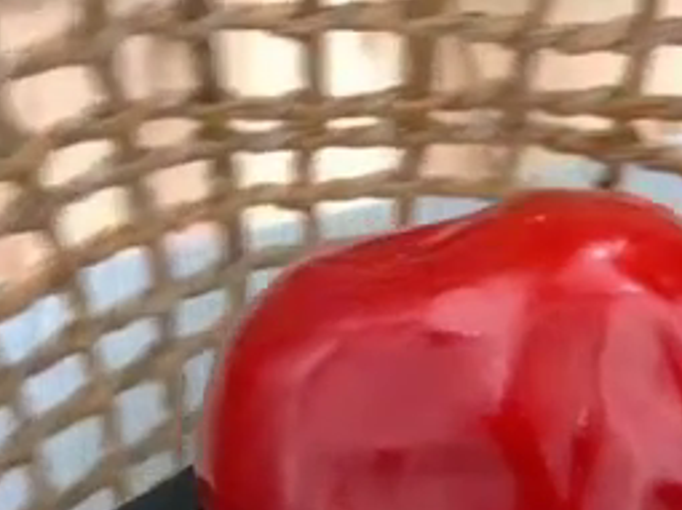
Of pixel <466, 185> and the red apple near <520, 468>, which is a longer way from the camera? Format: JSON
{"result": "pixel <466, 185>"}
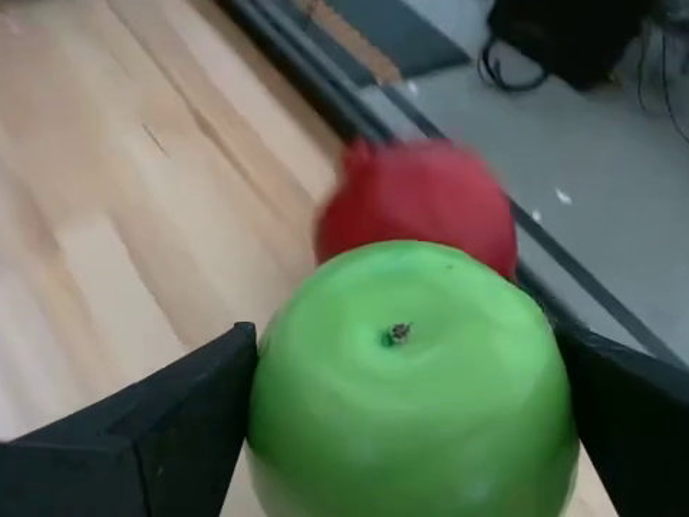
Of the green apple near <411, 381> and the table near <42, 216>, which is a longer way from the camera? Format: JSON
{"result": "table"}
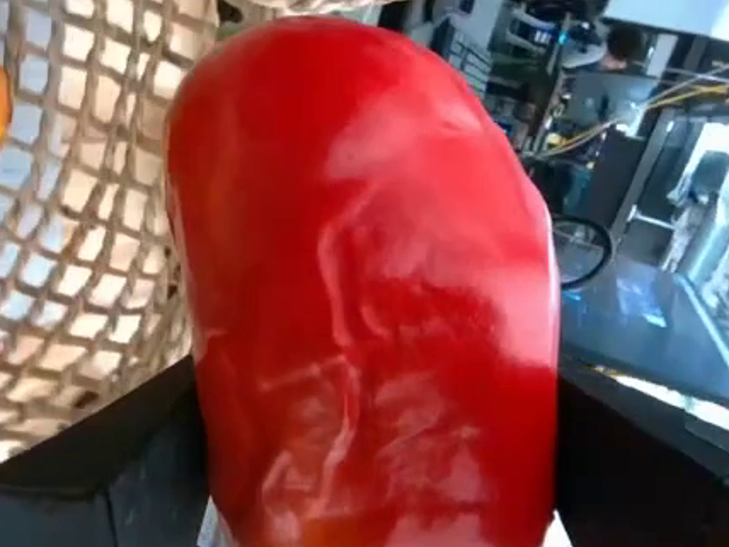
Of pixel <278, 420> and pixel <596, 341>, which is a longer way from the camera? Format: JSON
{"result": "pixel <596, 341>"}
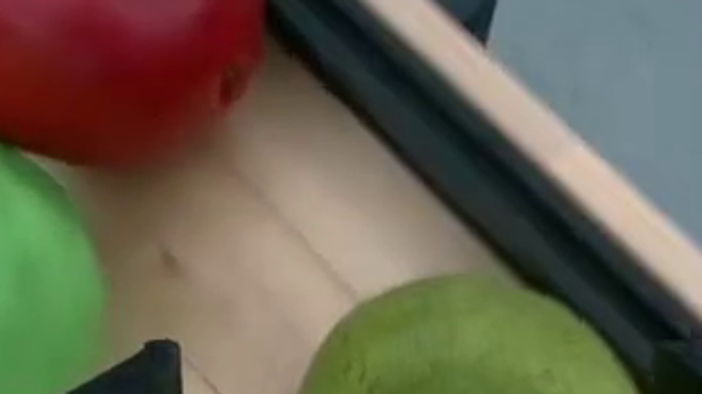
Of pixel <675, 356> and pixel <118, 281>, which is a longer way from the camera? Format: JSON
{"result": "pixel <118, 281>"}
